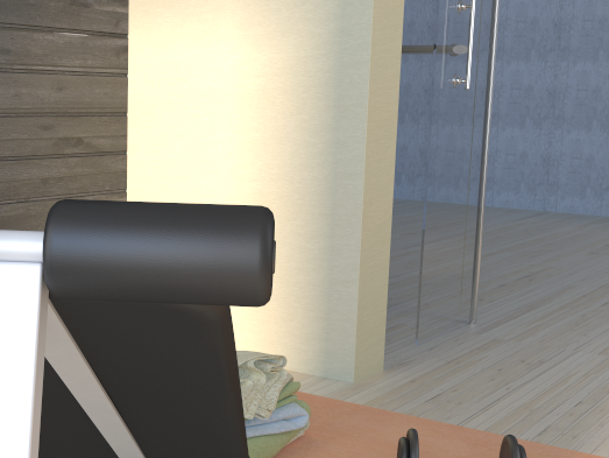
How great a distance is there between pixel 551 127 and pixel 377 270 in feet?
17.3

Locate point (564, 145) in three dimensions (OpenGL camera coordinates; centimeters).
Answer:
(194, 62, -803)

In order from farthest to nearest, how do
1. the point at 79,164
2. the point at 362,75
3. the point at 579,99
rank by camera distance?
1. the point at 579,99
2. the point at 79,164
3. the point at 362,75

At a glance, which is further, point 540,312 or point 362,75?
point 540,312

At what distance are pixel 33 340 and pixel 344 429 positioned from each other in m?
1.88

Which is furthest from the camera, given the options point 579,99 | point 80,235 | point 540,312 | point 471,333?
point 579,99

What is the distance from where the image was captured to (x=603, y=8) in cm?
780

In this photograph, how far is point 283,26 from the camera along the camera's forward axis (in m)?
3.08

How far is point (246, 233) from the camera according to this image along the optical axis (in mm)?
804

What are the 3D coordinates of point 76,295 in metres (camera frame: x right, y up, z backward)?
(-0.18, -0.05, -0.82)

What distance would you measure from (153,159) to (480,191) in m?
1.24

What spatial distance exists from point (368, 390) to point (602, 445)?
67 cm

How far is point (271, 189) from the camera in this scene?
3.15 meters

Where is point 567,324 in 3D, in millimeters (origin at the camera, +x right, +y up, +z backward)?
(997, -366, -4030)

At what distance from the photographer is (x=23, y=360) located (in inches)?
32.0

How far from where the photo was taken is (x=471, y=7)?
350 centimetres

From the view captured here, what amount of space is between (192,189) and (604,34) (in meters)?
5.33

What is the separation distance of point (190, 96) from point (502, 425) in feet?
4.56

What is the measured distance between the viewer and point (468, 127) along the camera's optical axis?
3.70m

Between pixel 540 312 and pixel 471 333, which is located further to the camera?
pixel 540 312

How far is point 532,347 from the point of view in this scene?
3621 mm

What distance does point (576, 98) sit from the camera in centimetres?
795

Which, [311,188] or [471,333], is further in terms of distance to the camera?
[471,333]
